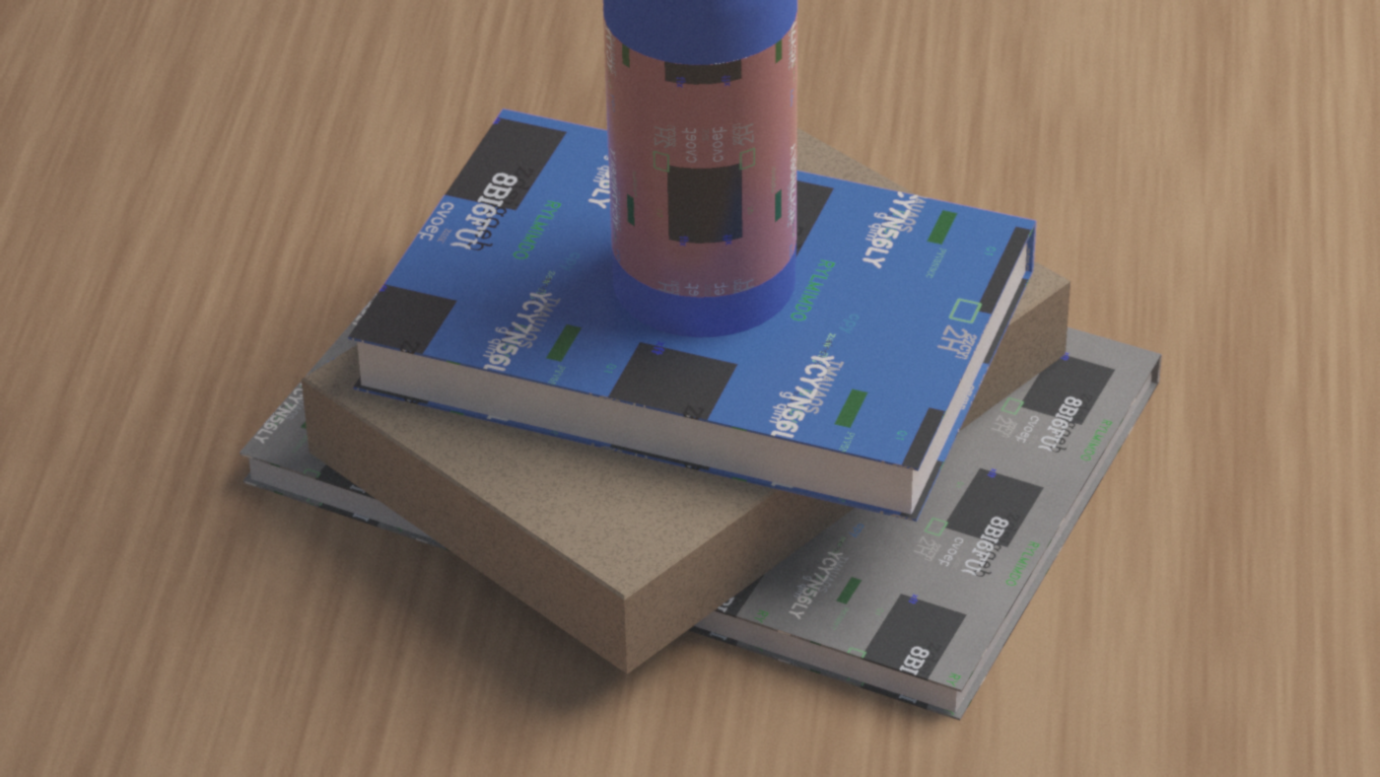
Do you think the book at pixel [720, 405] or the point at [462, 75] is closer to the camera?
the book at pixel [720, 405]
What depth does the camera see the point at [622, 309] at in cm? Don't use digits.
one hundred three centimetres
Determine whether the point at [962, 687] is positioned at a distance of less than 170 centimetres from the camera.
yes
What is the depth value of the point at [842, 703] in cm? Don't use digits.
one hundred centimetres
What distance is the point at [991, 379] from the camera at in cm? Don't use digits.
one hundred seven centimetres
what is distance of the point at [114, 227] to the camera
Give it in cm. Don't use digits.
one hundred seventeen centimetres
Depth estimate for the point at [448, 327], please. Give it in cm. Don't use digits.
one hundred three centimetres
